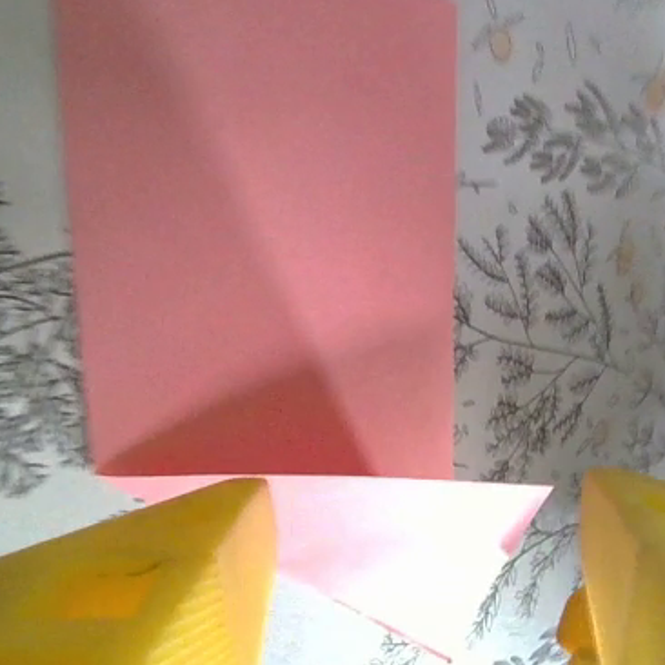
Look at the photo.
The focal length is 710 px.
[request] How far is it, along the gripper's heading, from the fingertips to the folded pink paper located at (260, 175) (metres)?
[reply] Around 0.080 metres
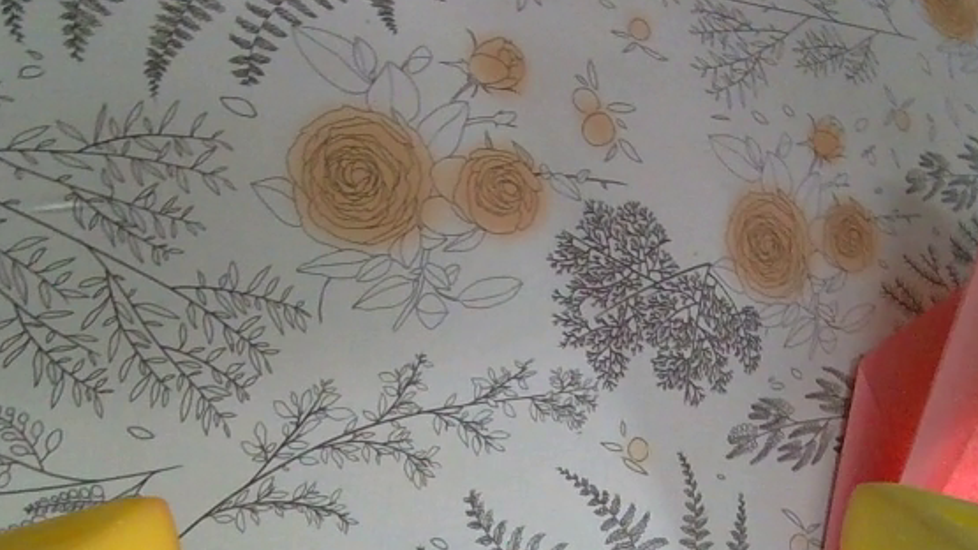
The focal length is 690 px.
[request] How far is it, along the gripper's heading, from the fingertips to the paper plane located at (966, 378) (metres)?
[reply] Around 0.138 metres
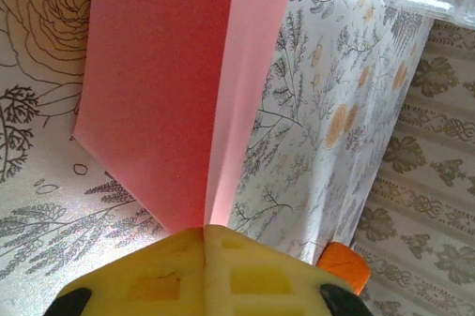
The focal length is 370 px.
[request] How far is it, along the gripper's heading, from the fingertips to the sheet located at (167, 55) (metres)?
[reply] Around 0.006 metres
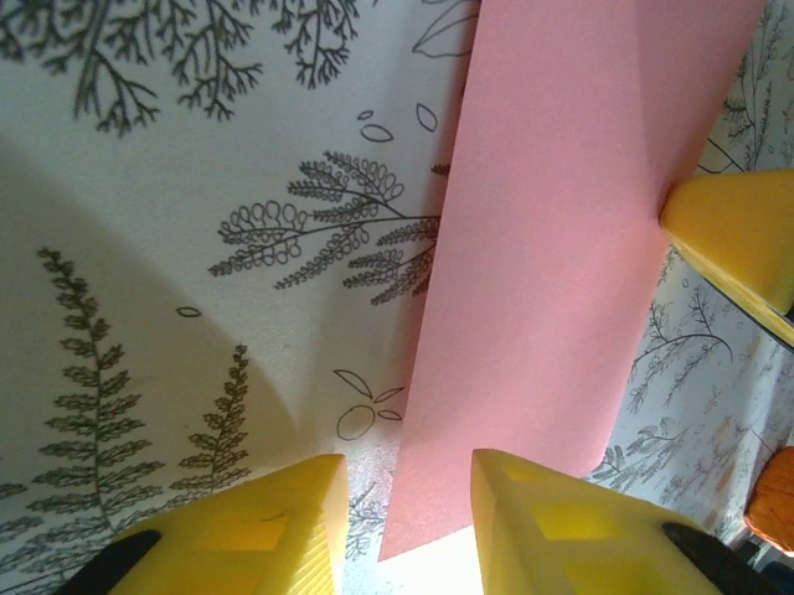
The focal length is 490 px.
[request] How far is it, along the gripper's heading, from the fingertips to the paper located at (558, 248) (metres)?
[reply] Around 0.039 metres
